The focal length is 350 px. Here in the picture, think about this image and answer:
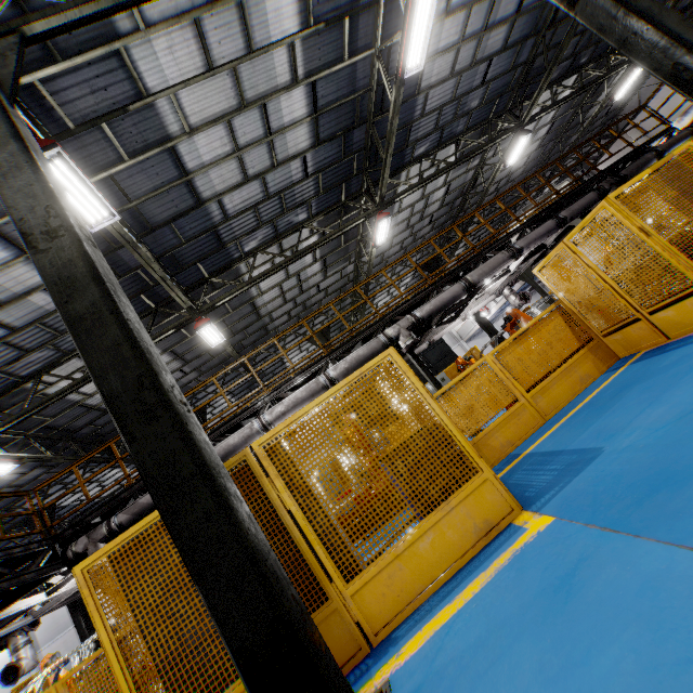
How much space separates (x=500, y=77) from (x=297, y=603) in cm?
1685

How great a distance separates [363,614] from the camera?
3.34 meters

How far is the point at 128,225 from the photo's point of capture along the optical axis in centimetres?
843

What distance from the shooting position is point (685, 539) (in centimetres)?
200

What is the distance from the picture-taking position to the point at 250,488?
3.69m

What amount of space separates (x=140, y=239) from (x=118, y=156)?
2168 millimetres

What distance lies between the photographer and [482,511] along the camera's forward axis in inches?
144

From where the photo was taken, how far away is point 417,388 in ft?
13.3

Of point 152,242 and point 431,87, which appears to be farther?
point 431,87

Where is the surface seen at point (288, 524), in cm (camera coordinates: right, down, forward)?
(-59, 183, 356)

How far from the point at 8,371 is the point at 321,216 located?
1079 centimetres

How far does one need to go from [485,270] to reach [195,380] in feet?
47.7

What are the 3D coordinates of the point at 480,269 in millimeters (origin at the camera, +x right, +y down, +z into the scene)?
(4013, -2323, 10398)

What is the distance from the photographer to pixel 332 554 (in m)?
3.50

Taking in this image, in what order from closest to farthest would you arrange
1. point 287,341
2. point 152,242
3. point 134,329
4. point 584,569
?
point 584,569, point 134,329, point 152,242, point 287,341

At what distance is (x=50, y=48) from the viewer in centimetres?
538

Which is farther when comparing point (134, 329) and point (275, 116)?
point (275, 116)

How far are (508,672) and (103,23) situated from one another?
9.28 m

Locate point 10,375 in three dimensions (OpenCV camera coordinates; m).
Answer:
(-9.77, 0.83, 10.07)

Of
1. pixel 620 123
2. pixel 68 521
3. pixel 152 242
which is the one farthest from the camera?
pixel 620 123

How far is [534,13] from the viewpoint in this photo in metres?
11.3

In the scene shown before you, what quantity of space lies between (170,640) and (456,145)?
54.2 ft

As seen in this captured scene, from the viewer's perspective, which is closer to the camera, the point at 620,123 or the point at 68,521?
the point at 68,521
